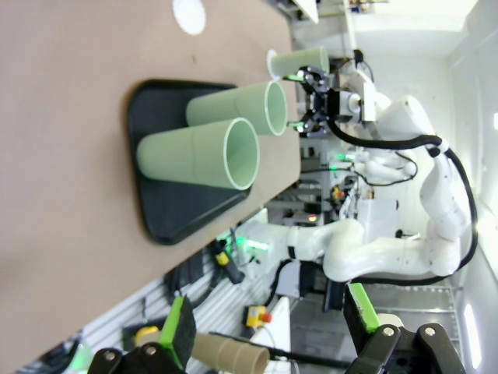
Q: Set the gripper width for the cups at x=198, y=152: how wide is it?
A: I'd estimate 0.072 m.
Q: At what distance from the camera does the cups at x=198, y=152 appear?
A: It's roughly 0.320 m from the lens.
